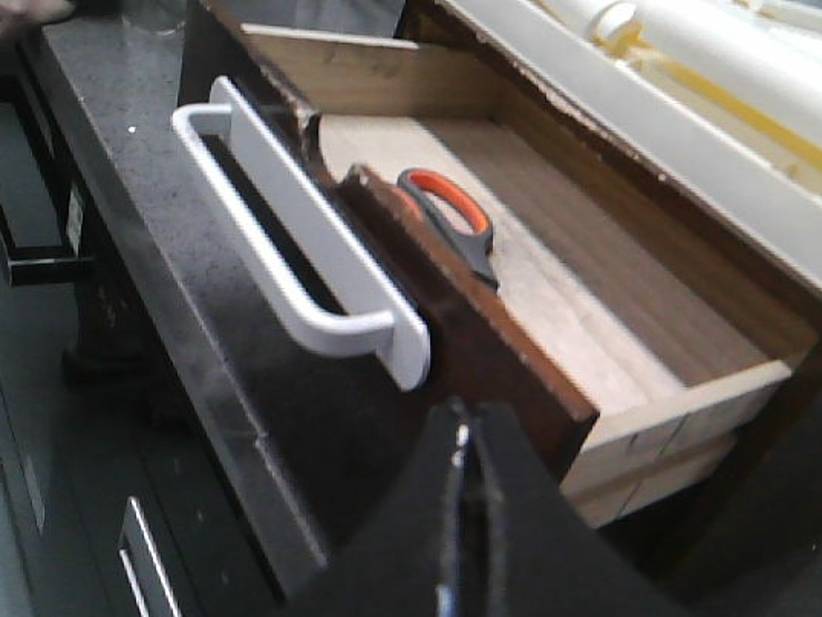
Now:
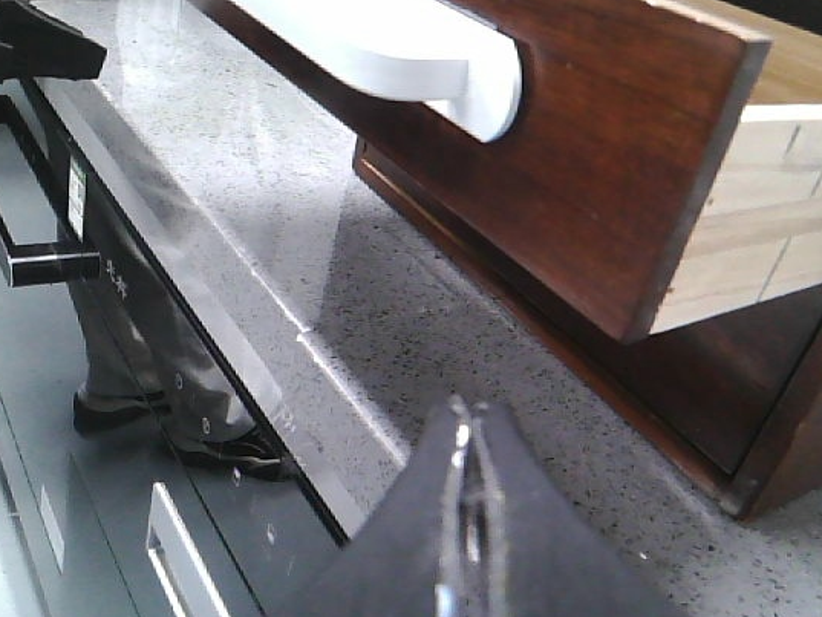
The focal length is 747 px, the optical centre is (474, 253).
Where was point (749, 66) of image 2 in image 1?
[578, 432]
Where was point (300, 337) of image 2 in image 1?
[258, 442]
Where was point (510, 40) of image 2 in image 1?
[424, 322]
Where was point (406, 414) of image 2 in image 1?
[341, 528]
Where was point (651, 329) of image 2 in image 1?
hidden
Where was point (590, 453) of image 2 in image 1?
hidden
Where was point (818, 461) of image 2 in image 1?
[684, 596]
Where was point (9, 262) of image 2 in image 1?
[9, 264]
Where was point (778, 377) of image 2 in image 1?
[649, 540]
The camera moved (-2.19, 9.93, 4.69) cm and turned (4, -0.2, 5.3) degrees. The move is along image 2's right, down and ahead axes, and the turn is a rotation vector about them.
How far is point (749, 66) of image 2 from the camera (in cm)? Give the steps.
Match in image 1: (578, 432)
Lens distortion: small
Without the rotation = (578, 432) rotated by (-4, 0.2, -5.3) degrees = (602, 477)
Disparity in y = 477 - 66 = 411 px
Pixels from centre = 477 - 253 = 224 px
Depth = (focal length * move down - pixels from centre * move ahead) / disparity = (747 * 9.93 - 224 * 4.69) / 411 = (7417.71 - 1050.56) / 411 = 6367.15 / 411 = 15.5 cm
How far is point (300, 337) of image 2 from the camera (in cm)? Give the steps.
Match in image 1: (258, 442)
Lens distortion: small
Without the rotation = (258, 442) rotated by (-4, 0.2, -5.3) degrees = (277, 518)
Disparity in y = 518 - 337 = 181 px
Pixels from centre = 518 - 253 = 265 px
Depth = (focal length * move down - pixels from centre * move ahead) / disparity = (747 * 9.93 - 265 * 4.69) / 181 = (7417.71 - 1242.85) / 181 = 6174.86 / 181 = 34.1 cm
